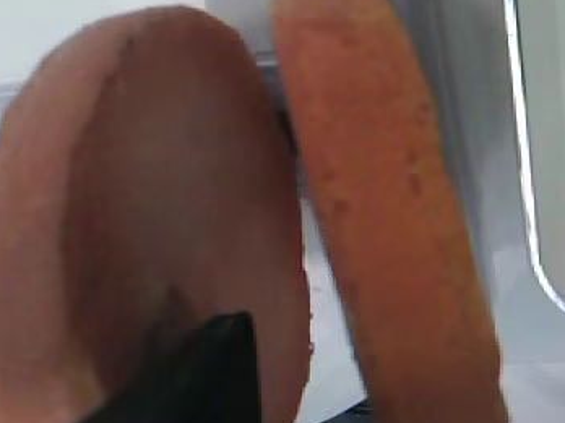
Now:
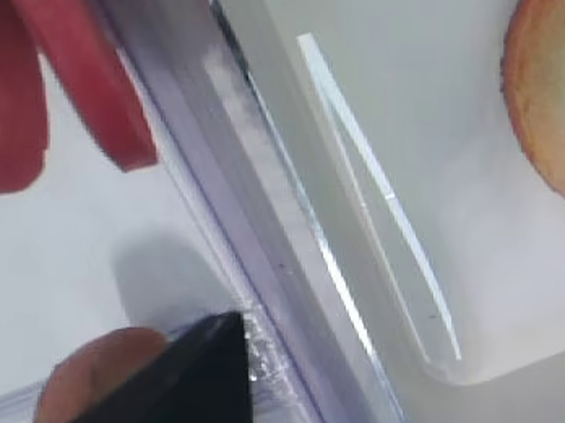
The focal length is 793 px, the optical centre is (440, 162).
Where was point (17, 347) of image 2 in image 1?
[61, 17]
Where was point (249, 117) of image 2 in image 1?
out of view
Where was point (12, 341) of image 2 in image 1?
[56, 6]
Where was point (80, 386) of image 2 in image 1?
[104, 50]
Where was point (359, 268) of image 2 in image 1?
[531, 30]
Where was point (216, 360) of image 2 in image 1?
on the gripper
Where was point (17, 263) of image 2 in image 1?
out of view
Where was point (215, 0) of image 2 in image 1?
out of view
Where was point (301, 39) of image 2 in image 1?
out of view
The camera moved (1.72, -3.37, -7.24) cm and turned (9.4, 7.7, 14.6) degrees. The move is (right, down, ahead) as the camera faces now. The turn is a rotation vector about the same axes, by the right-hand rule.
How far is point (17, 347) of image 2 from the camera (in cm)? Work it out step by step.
Same point in image 1: (61, 17)
Lens distortion: small
Corrected for the turn = (61, 17) rotated by (-9.4, -7.7, -14.6) degrees = (-86, 262)
Shift in x = -86 - 17 = -103 px
Pixels from centre = -86 - 440 = -526 px
Depth = (focal length × move right - pixels from centre × move ahead) / shift = (793 × 1.72 - (-526) × (-7.24)) / (-103) = (1363.96 - 3808.24) / (-103) = -2444.28 / (-103) = 23.7 cm
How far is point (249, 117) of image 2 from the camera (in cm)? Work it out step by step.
Same point in image 1: out of view, so can't triangulate
Depth ≈ 21.8 cm
